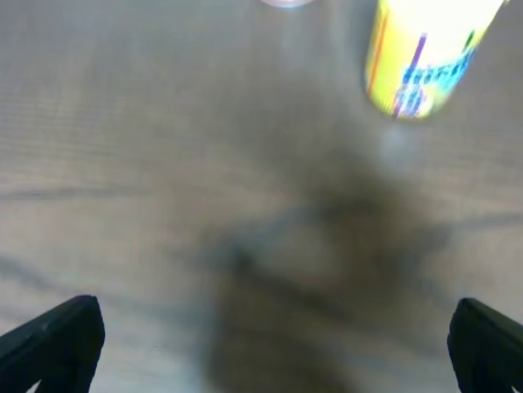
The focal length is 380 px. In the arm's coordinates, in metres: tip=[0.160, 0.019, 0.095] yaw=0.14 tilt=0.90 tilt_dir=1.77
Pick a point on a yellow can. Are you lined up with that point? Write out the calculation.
Yellow can: at (439, 6)
Going straight down, the gripper lands at: (286, 339)
Error right in the picture ≈ 0.072 m
Error up in the picture ≈ 0.130 m
Picture right, in the arm's axes = (cos(yaw), sin(yaw)) = (cos(0.14), sin(0.14)) = (0.990, 0.140)
Picture up, in the arm's axes = (-sin(yaw), cos(yaw)) = (-0.140, 0.990)
Move = error right · picture right + error up · picture up = 0.072 · (0.990, 0.140) + 0.130 · (-0.140, 0.990) = (0.053, 0.139) m
New position = tip + move = (0.160, 0.019) + (0.053, 0.139) = (0.213, 0.158) m
Distance to move = √(0.053² + 0.139²) = 0.149 m
Lined up (within 0.02 m)? 0.149 ≥ 0.02, so no
